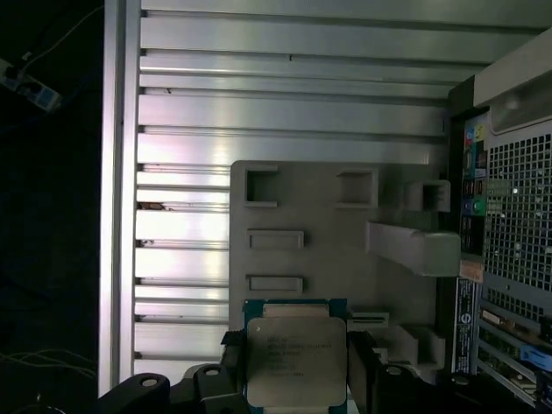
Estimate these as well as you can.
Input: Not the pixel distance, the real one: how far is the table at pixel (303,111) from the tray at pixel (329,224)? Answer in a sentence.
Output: The segment joining the table at pixel (303,111) and the tray at pixel (329,224) has a length of 0.120 meters.
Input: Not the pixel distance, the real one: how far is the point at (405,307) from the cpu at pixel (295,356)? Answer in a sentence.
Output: The segment joining the point at (405,307) and the cpu at pixel (295,356) has a length of 0.258 meters.
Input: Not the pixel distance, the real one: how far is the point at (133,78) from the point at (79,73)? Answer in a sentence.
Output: The segment joining the point at (133,78) and the point at (79,73) has a length of 0.966 meters.
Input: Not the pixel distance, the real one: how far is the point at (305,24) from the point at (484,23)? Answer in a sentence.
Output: The segment joining the point at (305,24) and the point at (484,23) has a length of 0.188 meters.
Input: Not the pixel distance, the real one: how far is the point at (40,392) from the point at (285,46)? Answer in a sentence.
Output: The segment joining the point at (40,392) and the point at (285,46) has a length of 1.371 meters.
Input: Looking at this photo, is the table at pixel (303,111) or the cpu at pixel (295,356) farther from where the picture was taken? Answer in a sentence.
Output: Of the table at pixel (303,111) and the cpu at pixel (295,356), the one sitting further away is the table.
